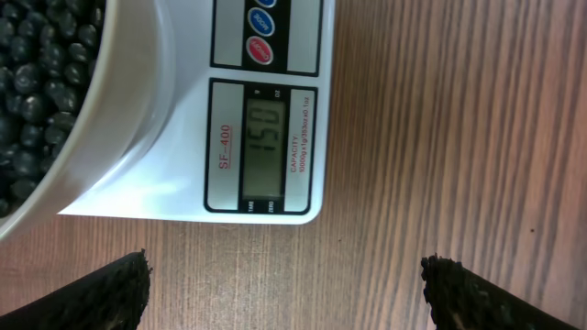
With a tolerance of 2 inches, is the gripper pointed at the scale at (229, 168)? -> Yes.
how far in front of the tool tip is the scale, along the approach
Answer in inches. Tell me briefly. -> Looks like 2.6 inches.
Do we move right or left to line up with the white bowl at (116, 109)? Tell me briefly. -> My answer: left.
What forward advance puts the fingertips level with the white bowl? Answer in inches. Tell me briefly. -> About 0.4 inches along the axis.
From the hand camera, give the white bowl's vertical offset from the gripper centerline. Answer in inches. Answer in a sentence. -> Go 2.0 inches up.
